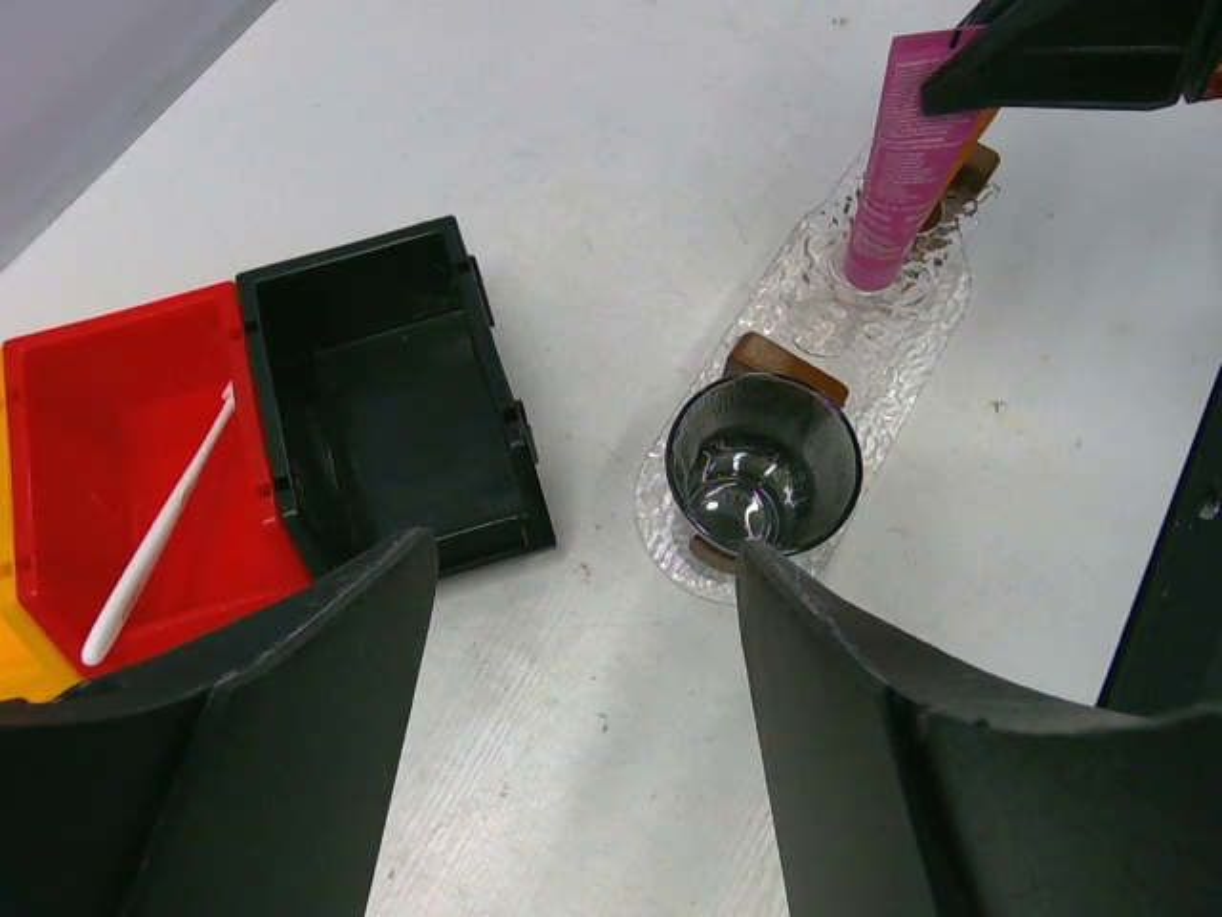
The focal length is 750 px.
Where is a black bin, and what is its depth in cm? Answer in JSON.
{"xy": [396, 428], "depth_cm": 44.4}
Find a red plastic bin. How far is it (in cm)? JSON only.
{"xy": [111, 392], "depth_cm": 42.2}
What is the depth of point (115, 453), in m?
0.43
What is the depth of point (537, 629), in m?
0.41
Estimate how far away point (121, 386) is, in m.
0.42
